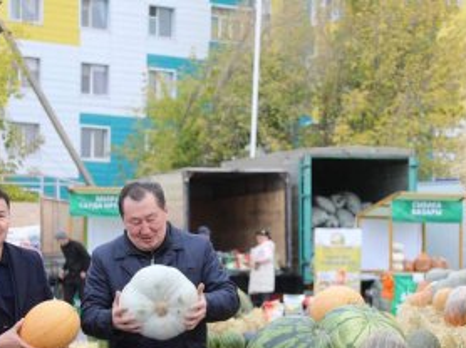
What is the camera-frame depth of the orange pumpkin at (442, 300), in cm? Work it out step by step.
Opposite edges: (446, 287), (437, 311)
True size parallel to the image plane ~ 23.1 cm
Size in the image = sqrt((446 - 437)**2 + (311 - 287)**2) = 26 px
Focal length ~ 960 px
Distance = focal length * true size / size in the image = 960 * 23.1 / 26 = 852.9 cm
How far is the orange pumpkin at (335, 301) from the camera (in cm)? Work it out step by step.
Opposite edges: (307, 312), (359, 292)
True size parallel to the image plane ~ 39.8 cm
Size in the image = sqrt((359 - 307)**2 + (312 - 292)**2) = 56 px
Distance = focal length * true size / size in the image = 960 * 39.8 / 56 = 682.3 cm
